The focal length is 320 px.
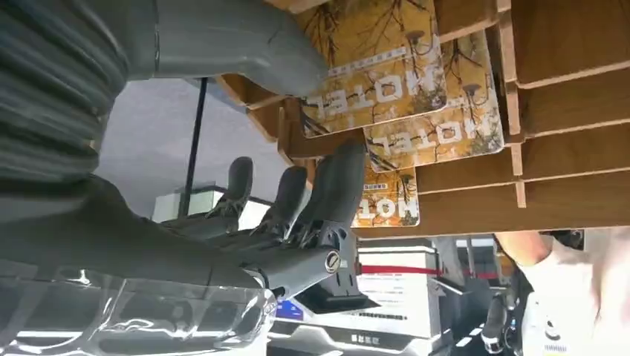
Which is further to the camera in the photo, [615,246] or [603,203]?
[615,246]

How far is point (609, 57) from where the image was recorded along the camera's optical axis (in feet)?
0.31

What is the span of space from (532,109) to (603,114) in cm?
2.0

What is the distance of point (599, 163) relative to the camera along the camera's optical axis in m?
0.13

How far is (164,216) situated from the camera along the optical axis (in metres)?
3.08

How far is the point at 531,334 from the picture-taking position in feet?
4.92

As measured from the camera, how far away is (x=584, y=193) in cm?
14.7

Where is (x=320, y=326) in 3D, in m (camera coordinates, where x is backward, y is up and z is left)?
(-5.467, -2.497, -0.079)

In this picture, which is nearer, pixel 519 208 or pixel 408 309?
pixel 519 208

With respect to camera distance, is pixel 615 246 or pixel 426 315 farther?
pixel 426 315

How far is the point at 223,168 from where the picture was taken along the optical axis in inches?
100.49

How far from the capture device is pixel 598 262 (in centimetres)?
63.9

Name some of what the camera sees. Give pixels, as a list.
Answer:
- top card [379,67]

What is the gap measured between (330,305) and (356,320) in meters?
4.71

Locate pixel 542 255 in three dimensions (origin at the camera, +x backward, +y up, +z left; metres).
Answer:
(-0.607, -0.143, -0.433)

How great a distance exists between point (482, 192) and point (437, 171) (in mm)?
31

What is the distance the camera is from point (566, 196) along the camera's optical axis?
0.492 feet

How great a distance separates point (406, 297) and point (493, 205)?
5.54m
